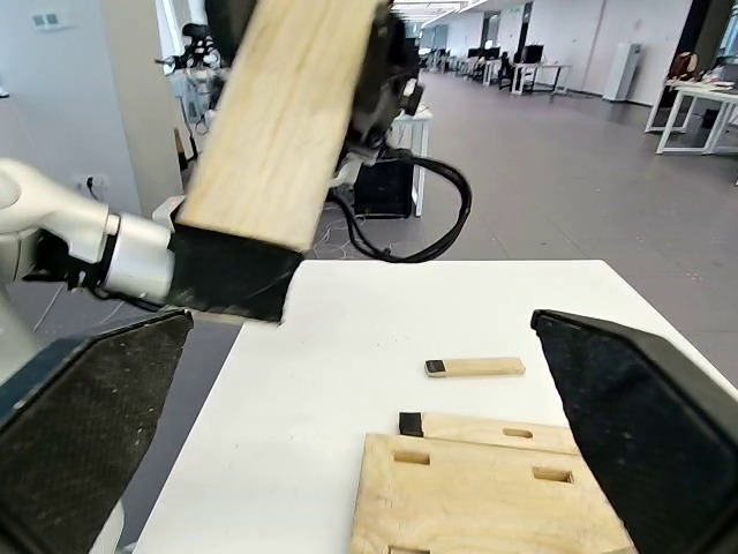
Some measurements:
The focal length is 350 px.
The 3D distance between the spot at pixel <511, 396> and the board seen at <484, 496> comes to 6.1 inches.
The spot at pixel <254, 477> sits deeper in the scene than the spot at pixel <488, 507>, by 2.1 inches.
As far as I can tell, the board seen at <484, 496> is 13.0 inches from the camera.
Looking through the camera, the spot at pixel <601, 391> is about 2.8 inches away.
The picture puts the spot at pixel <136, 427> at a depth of 3.0 inches.
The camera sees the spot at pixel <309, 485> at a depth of 14.4 inches.
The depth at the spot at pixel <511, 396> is 17.7 inches.
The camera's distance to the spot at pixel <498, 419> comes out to 16.6 inches.
